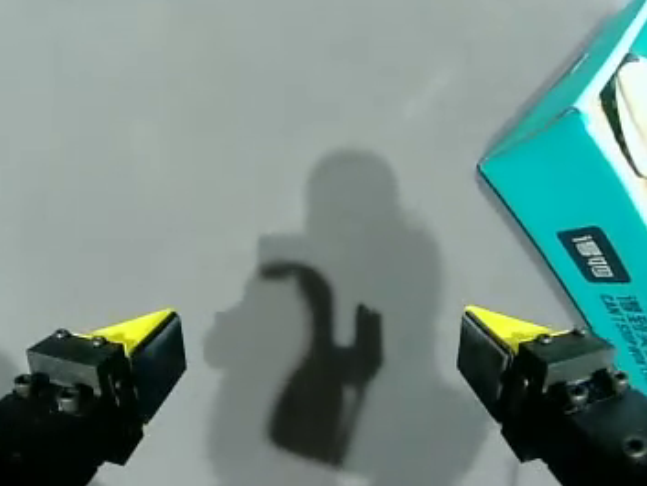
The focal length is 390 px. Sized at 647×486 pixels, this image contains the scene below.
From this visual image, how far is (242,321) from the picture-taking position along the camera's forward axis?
0.984 ft

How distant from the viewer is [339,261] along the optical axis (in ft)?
0.999

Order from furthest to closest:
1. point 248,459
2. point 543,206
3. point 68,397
1. point 248,459
2. point 543,206
3. point 68,397

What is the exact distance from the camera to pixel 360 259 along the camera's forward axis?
1.000ft

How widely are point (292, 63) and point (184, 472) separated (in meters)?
0.380

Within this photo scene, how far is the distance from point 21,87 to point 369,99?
1.204 feet

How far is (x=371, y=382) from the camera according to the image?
302mm

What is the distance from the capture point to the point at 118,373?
0.255ft

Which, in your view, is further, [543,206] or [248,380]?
[248,380]

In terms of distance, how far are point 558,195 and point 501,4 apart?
0.233m

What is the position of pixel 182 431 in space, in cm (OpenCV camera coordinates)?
(-11.9, 16.9, 29.4)

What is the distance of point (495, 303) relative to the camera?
1.008ft

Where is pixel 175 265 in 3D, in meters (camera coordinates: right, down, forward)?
(-0.119, 0.021, 0.299)

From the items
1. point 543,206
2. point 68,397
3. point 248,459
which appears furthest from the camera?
point 248,459

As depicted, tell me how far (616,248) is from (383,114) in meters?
0.214

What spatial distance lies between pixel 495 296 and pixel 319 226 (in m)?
0.161

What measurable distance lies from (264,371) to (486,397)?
0.752 ft

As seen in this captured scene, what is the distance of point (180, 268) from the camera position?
0.299 m

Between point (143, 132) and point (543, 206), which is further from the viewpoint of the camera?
point (143, 132)

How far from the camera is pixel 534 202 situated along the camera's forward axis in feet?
0.870

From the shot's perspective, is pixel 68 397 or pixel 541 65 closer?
pixel 68 397

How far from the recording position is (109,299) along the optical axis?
0.970 feet

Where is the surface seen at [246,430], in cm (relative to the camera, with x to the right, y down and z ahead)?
(-6.3, 16.0, 29.7)
